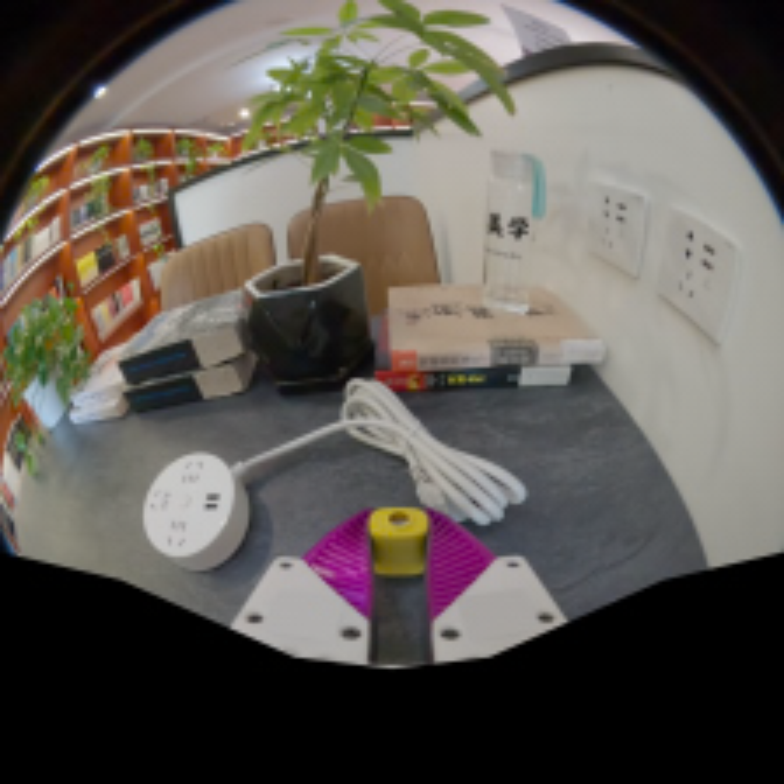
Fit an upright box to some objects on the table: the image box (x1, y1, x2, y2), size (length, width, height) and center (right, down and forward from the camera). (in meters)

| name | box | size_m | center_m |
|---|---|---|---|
| white round power strip | [144, 452, 248, 570] | [0.100, 0.095, 0.030] | [-0.156, 0.098, 0.192] |

